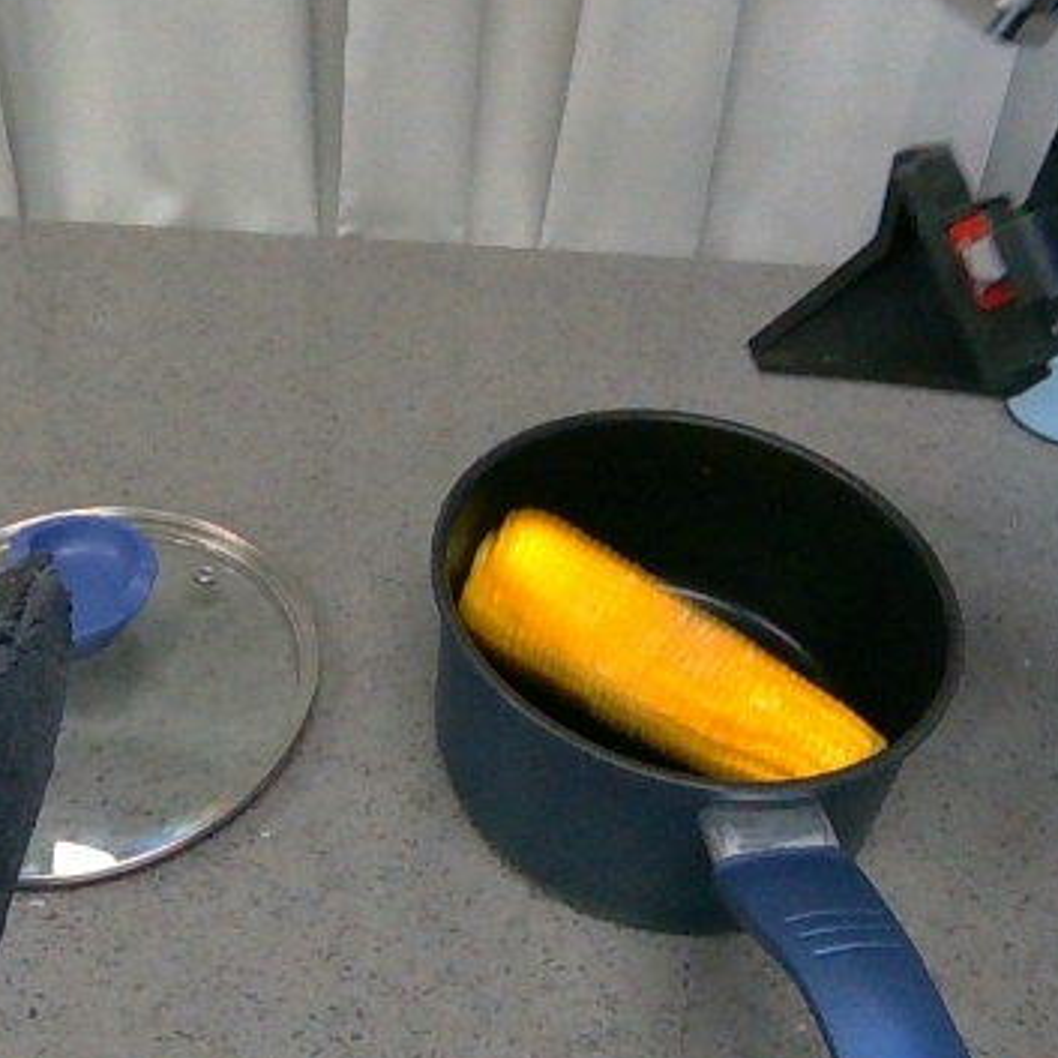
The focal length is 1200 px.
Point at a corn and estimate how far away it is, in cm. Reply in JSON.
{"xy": [552, 606], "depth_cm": 38.6}
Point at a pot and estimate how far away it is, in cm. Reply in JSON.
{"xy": [744, 523], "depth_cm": 45.5}
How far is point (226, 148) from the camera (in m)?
0.705
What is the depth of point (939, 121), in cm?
68.9
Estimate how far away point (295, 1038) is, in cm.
33.5
